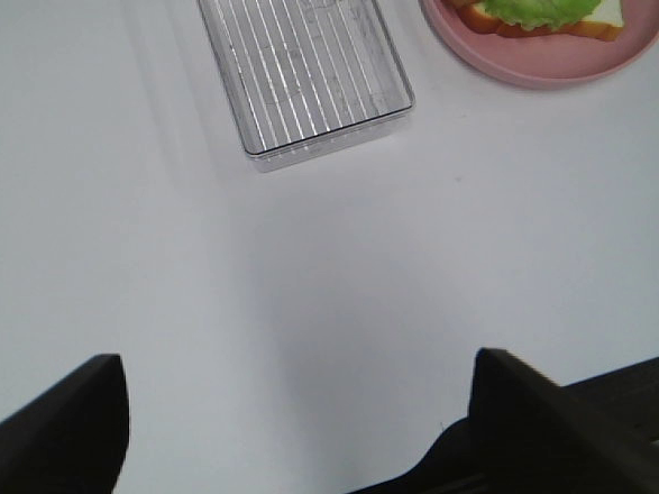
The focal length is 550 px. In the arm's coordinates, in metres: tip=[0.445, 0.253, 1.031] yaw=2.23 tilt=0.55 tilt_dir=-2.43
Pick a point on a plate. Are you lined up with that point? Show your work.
Plate: pixel (545, 62)
Going straight down, the gripper lands at: (300, 360)
Offset right in the picture ≈ 0.197 m
Offset up in the picture ≈ 0.245 m
Picture right, in the arm's axes = (cos(yaw), sin(yaw)) = (cos(2.23), sin(2.23)) = (-0.612, 0.790)
Picture up, in the arm's axes = (-sin(yaw), cos(yaw)) = (-0.790, -0.612)
Move = offset right × picture right + offset up × picture up = 0.197 × (-0.612, 0.790) + 0.245 × (-0.790, -0.612) = (-0.314, 0.006) m
Goal = tip + move = (0.445, 0.253) + (-0.314, 0.006) = (0.131, 0.259) m
Distance to move = √((-0.314)² + 0.006²) = 0.314 m
Lined up (within 0.02 m)? 0.314 ≥ 0.02, so no
